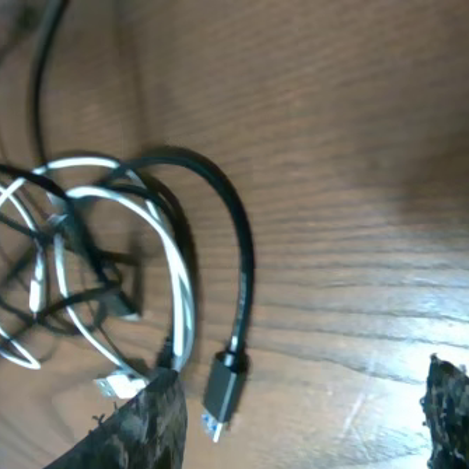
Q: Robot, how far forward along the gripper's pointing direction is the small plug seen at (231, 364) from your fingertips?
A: 7.9 cm.
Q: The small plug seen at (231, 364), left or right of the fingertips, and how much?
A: 2.6 cm left.
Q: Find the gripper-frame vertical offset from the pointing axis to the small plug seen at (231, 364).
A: 5.0 cm down.
